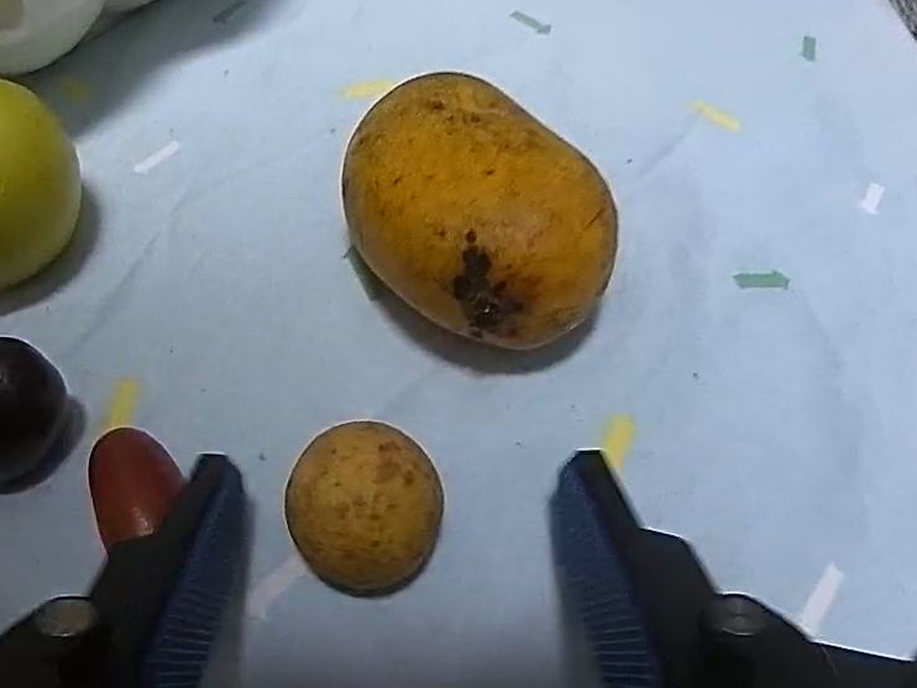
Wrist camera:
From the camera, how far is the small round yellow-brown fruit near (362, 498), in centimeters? Close to 11.0 centimeters.
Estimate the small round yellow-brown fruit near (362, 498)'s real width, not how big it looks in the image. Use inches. 1.0 inches, roughly.
